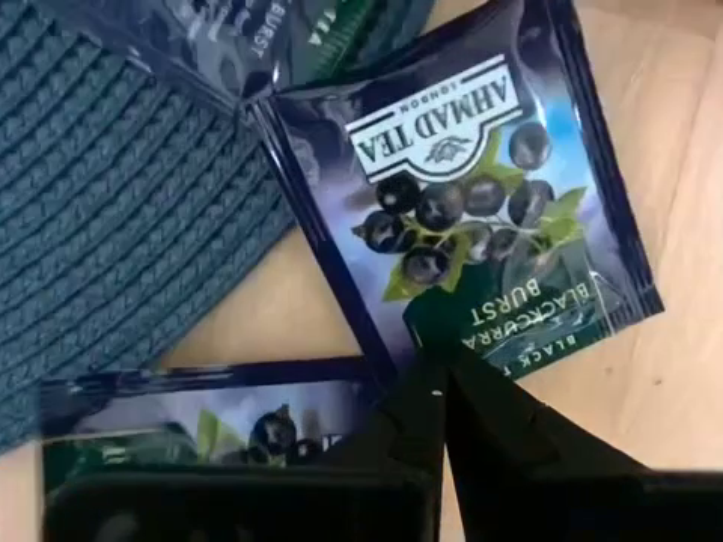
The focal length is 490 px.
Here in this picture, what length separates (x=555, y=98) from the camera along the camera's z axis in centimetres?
8.9

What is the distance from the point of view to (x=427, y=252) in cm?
9.2

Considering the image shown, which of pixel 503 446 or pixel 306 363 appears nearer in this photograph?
pixel 503 446

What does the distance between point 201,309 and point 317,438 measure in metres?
0.035

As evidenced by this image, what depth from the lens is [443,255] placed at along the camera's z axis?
0.092 m

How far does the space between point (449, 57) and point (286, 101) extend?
30 millimetres

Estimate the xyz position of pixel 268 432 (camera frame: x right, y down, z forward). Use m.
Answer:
(-0.018, 0.032, 0.098)

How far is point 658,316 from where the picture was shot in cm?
10.2

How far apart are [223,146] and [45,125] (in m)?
0.033

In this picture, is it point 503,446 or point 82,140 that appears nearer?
point 503,446

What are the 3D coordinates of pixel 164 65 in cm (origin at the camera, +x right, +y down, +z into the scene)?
(-3.6, -3.8, 9.0)

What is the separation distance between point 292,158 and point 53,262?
0.051 metres

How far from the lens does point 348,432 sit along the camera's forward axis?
98mm

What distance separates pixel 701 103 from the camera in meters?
0.096

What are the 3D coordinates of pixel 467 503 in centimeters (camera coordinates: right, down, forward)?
(1.7, 3.7, 7.6)

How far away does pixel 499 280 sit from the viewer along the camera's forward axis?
0.309 feet

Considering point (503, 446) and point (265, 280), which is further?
point (265, 280)

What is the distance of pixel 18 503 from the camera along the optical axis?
0.337 feet

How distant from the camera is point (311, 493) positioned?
35 millimetres

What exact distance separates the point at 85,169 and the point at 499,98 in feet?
0.257

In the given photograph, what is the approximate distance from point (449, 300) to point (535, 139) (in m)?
0.034
